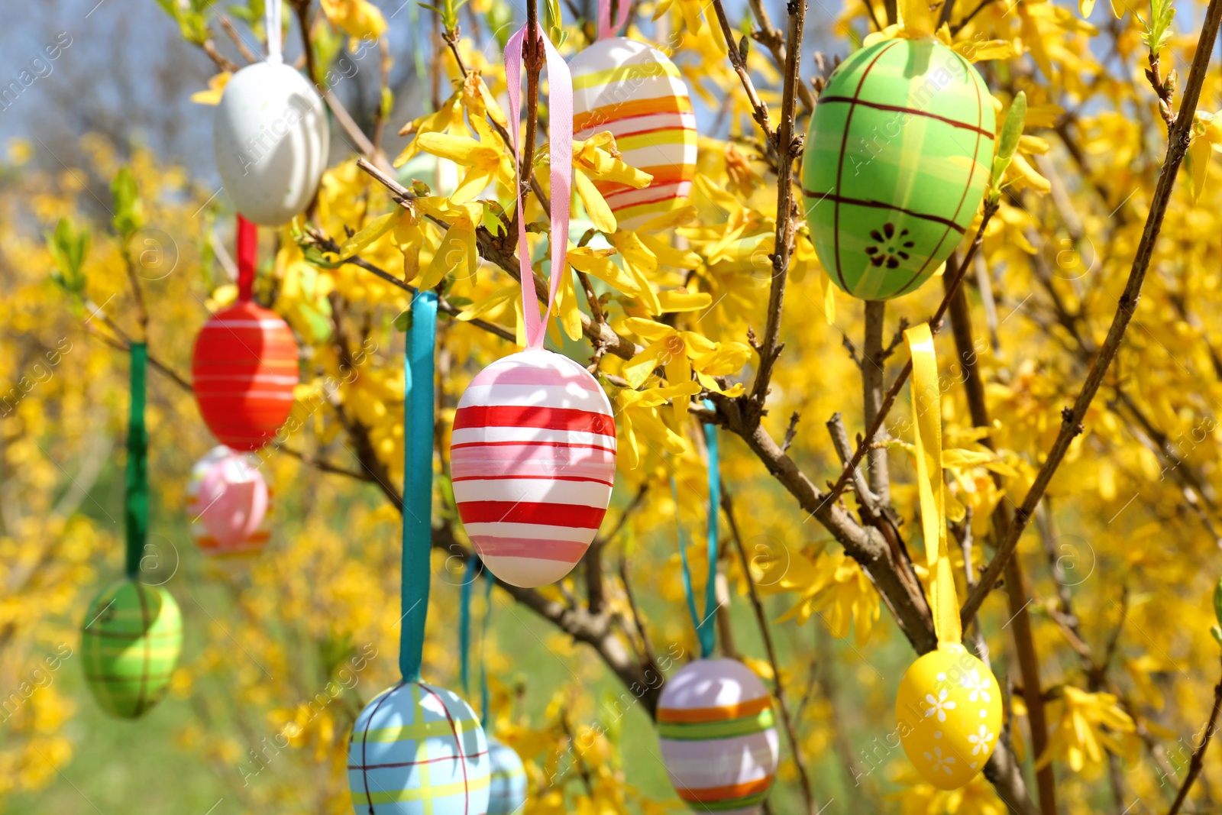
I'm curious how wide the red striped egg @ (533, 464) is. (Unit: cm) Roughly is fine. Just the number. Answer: 4
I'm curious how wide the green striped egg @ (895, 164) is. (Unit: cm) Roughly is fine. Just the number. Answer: 4
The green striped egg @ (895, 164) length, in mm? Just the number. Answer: 64
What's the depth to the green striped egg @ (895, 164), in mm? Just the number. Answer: 324
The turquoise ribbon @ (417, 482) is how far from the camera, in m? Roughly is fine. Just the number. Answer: 0.38
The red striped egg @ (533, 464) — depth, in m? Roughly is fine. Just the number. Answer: 0.33
